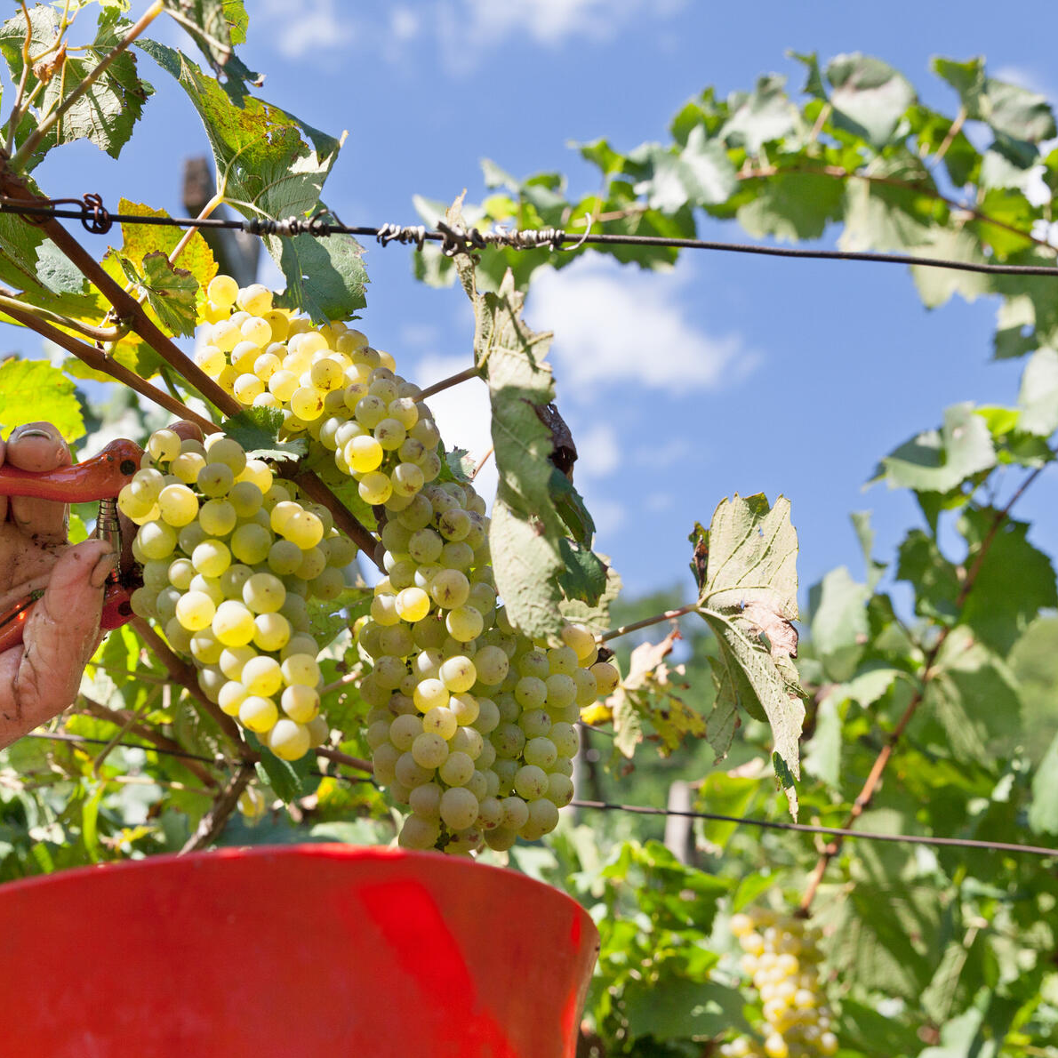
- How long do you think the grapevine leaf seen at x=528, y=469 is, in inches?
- roughly 6.5 in
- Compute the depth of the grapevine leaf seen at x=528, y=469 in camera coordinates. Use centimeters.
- roughly 65.6 cm
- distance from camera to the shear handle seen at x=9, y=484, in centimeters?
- roughly 70.3 cm
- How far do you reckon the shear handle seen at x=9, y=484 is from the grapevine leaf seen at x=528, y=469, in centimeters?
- roughly 20.8 cm
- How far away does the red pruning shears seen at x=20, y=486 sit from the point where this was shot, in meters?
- roughly 0.705 m
